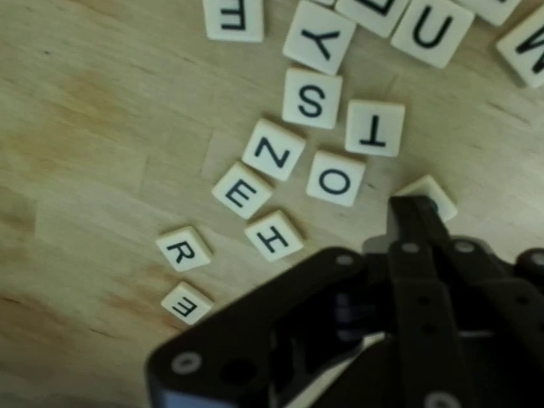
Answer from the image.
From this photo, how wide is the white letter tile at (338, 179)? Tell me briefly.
About 2 centimetres.

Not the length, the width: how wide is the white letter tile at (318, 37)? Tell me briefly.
I'd put it at 2 centimetres.

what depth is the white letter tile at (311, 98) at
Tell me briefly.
Depth: 16 centimetres.

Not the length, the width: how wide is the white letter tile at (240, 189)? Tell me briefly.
Close to 2 centimetres.

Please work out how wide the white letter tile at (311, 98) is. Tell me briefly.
Best guess: 2 centimetres.

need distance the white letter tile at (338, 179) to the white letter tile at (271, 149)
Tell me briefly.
roughly 3 centimetres

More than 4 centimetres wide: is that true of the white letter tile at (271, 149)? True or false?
false

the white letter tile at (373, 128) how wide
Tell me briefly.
Maybe 2 centimetres.

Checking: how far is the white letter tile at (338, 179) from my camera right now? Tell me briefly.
Around 17 centimetres.

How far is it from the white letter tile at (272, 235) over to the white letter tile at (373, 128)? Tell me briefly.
That's roughly 6 centimetres.

